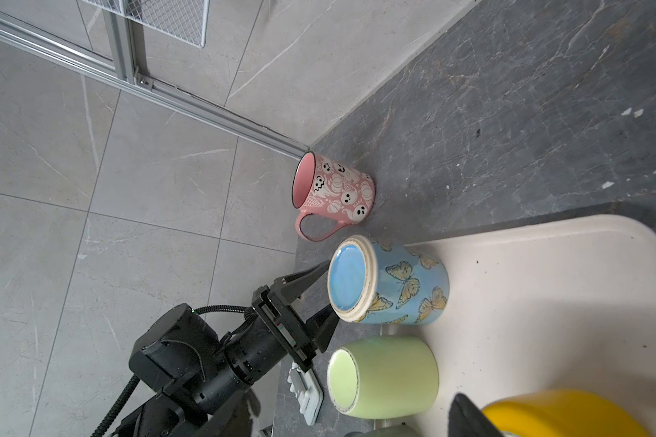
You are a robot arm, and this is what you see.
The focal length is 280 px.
1. For the gripper to line itself up with the green mug @ (382,379), does it need to move left or right?
right
2. On the screen, to get to the blue butterfly mug @ (387,282), which vertical direction does the green mug @ (382,379) need to take?
up
3. Determine whether a 20 centimetres forward translation of the gripper moves the fingertips beyond the point level with the green mug @ (382,379). Answer yes or no.
yes
4. Looking at this photo, which direction (right or left) should the gripper shift to line up with the blue butterfly mug @ (387,282)?
right
